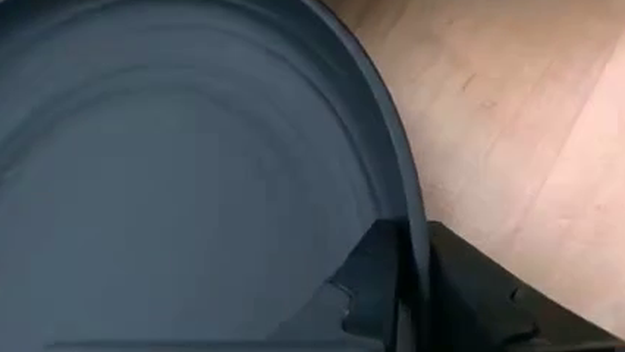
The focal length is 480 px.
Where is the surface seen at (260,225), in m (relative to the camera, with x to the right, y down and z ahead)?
(-0.013, 0.013, 0.126)

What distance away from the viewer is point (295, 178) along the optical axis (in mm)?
124

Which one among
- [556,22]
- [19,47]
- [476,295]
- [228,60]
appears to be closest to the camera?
[476,295]

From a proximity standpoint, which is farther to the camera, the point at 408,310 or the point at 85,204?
the point at 85,204

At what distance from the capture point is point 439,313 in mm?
83

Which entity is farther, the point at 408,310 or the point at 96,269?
the point at 96,269

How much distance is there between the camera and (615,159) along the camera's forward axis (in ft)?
0.333

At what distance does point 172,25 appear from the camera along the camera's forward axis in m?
0.142

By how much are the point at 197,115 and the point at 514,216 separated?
89 millimetres

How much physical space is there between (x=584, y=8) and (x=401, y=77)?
4.9 centimetres

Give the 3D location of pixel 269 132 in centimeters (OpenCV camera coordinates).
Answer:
(-1.1, -1.2, 12.9)

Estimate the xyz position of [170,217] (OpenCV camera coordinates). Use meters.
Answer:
(-0.038, 0.011, 0.136)

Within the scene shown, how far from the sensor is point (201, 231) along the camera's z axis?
132 millimetres

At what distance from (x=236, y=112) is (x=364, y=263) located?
68mm

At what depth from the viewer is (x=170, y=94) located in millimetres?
142

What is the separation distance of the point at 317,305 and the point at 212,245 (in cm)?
6.8

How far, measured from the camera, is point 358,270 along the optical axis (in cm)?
7.8

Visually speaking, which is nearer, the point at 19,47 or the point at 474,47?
the point at 474,47

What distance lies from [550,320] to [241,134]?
9.3cm

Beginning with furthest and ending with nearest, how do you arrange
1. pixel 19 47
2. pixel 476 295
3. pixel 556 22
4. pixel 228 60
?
pixel 19 47
pixel 228 60
pixel 556 22
pixel 476 295

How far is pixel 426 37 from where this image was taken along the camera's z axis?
0.411 feet

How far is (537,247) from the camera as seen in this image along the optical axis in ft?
0.341

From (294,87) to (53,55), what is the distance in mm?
82
